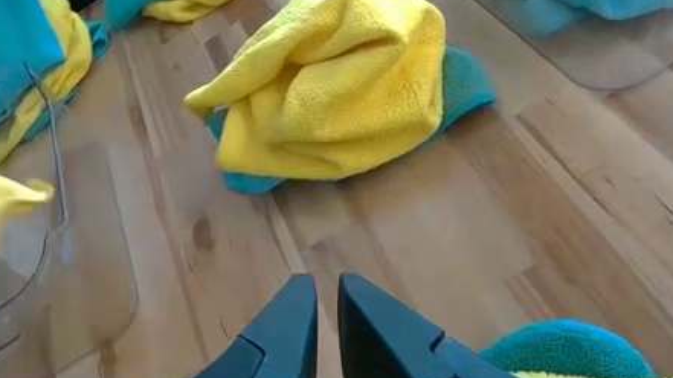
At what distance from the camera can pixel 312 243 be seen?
35.7 cm

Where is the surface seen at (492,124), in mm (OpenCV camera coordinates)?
(107, -45, 361)

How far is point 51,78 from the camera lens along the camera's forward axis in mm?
528

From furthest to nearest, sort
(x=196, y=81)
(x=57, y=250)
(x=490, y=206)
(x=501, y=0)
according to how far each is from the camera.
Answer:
(x=196, y=81) → (x=57, y=250) → (x=501, y=0) → (x=490, y=206)

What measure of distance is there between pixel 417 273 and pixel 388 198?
0.196 ft

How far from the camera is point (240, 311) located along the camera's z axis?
347 millimetres

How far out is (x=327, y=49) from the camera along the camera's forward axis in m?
0.331

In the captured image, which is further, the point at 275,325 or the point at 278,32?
the point at 278,32

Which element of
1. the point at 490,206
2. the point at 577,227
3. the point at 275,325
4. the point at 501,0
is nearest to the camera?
the point at 275,325

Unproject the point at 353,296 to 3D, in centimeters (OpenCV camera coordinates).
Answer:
(0.3, 2.0, 9.2)

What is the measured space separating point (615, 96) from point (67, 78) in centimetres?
53.1

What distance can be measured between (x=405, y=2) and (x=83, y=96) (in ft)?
1.299

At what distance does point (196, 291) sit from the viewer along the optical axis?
367 mm

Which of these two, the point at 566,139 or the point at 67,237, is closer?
the point at 566,139

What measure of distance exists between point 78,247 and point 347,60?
297 millimetres

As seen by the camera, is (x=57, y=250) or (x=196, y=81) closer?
(x=57, y=250)

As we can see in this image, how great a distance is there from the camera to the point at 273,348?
6.9cm

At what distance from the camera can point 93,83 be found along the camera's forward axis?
0.552 m

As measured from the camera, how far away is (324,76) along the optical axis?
0.321 metres

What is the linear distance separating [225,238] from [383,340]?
0.324 meters

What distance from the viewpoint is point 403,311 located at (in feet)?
0.280

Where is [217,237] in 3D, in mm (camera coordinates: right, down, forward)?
(-95, 38, 386)

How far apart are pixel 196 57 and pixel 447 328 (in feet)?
1.228
